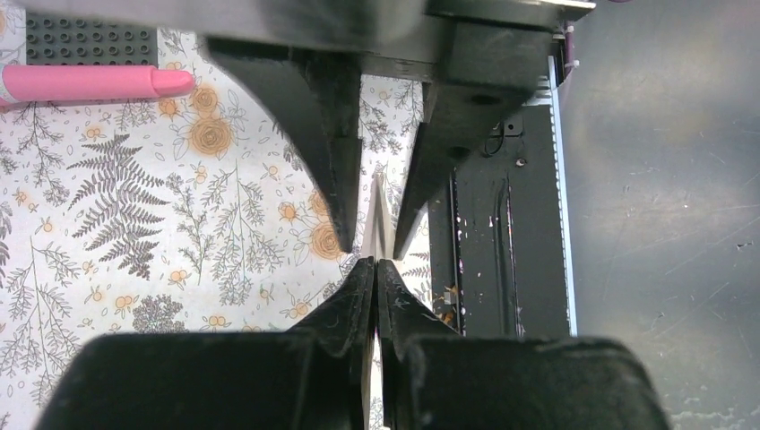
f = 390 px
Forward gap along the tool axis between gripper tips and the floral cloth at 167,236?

About 162 millimetres.

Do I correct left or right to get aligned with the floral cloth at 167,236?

Left.

